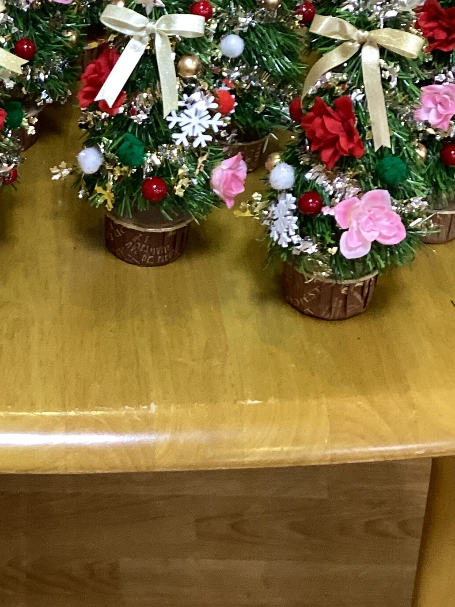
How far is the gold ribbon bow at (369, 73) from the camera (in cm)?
68.5
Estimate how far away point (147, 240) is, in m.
0.764
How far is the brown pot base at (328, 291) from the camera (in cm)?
75.8
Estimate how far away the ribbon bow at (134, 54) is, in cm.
71.1
